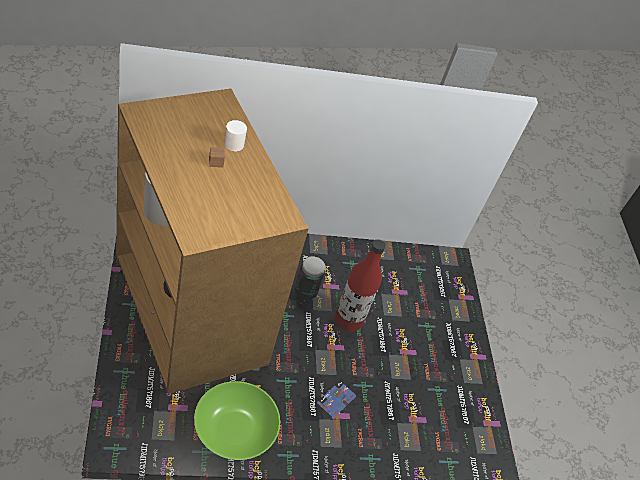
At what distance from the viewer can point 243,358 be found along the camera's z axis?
1.831m

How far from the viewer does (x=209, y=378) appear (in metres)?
1.835

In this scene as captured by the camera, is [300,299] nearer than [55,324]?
Yes

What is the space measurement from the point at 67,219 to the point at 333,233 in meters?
1.329

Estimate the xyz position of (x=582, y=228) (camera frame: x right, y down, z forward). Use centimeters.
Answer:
(121.0, -5.3, 369.7)

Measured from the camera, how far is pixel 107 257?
3.058 metres

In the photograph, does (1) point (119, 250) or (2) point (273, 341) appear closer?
(2) point (273, 341)

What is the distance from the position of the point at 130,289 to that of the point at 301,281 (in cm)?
42.0

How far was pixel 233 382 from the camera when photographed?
180.8cm

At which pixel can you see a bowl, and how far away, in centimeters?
[237, 420], 179.7 centimeters

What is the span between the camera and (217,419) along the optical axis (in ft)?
5.866

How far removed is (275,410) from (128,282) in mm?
496

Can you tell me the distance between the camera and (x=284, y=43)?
410.5cm

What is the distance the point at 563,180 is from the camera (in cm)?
389.0

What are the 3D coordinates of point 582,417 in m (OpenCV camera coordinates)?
(0.989, 0.669, 3.024)

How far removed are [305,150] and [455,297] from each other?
56.8 centimetres

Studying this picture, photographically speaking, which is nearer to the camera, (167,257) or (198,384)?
(167,257)

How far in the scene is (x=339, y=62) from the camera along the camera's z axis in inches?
162.88

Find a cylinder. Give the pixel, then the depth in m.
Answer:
[235, 135], 1.597 m
